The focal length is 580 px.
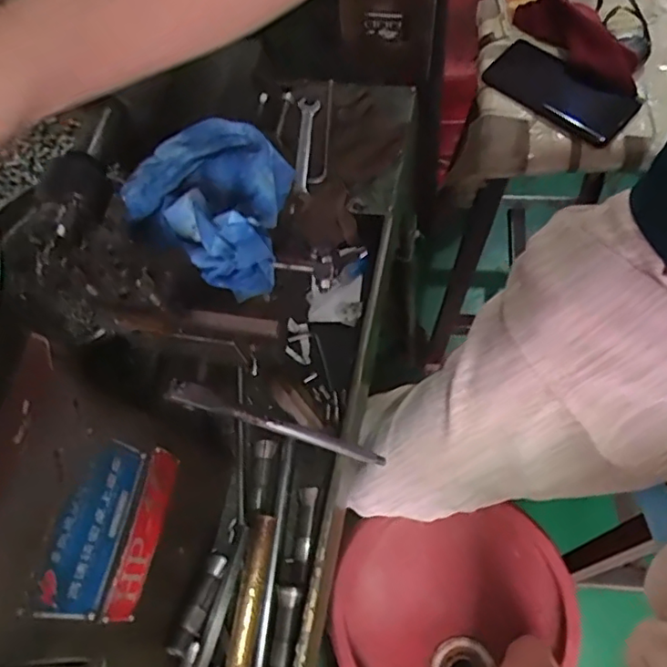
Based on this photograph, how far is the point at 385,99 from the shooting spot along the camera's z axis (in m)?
0.62

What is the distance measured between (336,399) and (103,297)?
0.26 m

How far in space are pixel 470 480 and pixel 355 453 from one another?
11.3 centimetres

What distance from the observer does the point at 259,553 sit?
46.3 centimetres

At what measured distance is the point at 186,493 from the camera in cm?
47.0

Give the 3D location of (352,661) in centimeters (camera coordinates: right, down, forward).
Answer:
(2.3, 40.2, 70.6)

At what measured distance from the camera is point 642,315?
1.290 ft

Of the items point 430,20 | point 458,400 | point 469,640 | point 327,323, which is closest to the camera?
point 458,400

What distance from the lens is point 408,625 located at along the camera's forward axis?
0.72m

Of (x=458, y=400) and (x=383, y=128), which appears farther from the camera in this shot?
(x=383, y=128)

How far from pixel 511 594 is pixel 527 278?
45.7 cm

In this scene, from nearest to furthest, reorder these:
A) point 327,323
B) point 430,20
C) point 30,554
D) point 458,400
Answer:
point 30,554 → point 458,400 → point 327,323 → point 430,20

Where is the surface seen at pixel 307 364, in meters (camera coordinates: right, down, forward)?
(-0.025, 0.030, 0.558)

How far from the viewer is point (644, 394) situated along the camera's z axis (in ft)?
1.33

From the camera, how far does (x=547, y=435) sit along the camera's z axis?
0.46m

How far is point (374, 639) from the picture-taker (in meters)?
0.71

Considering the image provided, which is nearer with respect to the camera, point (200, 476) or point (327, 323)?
point (200, 476)

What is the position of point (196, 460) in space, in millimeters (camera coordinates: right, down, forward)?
(-113, 105, 476)

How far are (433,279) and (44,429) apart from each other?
3.831 feet

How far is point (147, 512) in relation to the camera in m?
0.38

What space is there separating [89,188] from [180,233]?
0.07m

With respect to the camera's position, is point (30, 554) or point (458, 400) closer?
point (30, 554)

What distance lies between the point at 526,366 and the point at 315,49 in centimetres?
55.5
